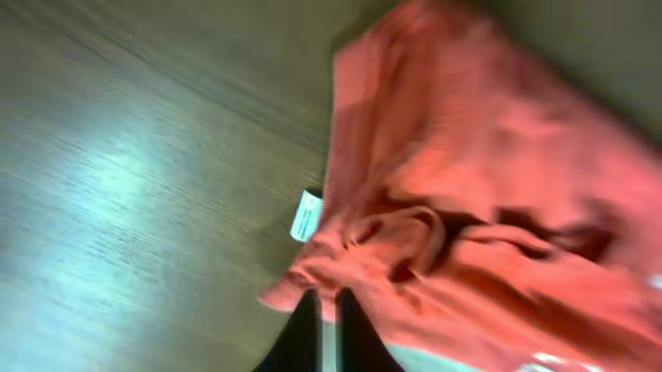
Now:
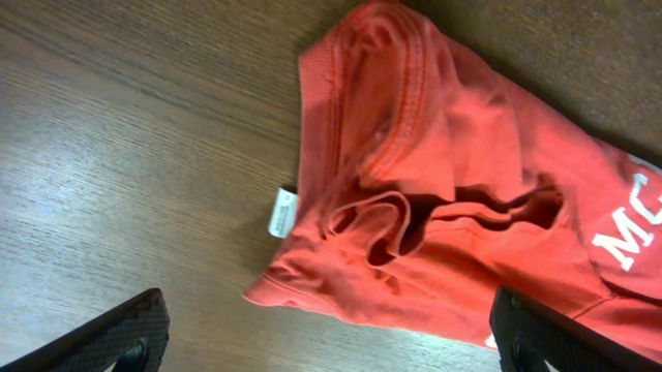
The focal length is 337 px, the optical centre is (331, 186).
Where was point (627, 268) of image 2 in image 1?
out of view
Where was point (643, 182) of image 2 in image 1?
out of view
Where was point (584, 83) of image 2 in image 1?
out of view
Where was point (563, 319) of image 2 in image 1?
on the gripper
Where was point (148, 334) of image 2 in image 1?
on the gripper
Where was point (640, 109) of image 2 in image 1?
out of view
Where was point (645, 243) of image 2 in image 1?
out of view
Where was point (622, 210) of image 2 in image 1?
out of view
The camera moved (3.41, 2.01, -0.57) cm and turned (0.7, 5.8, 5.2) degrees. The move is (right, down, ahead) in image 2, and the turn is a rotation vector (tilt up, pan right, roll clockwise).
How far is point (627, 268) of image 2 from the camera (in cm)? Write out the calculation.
In image 1: out of view, so can't triangulate
Estimated depth ≈ 21.4 cm
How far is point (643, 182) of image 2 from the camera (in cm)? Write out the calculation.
In image 1: out of view, so can't triangulate
Estimated depth ≈ 18.6 cm
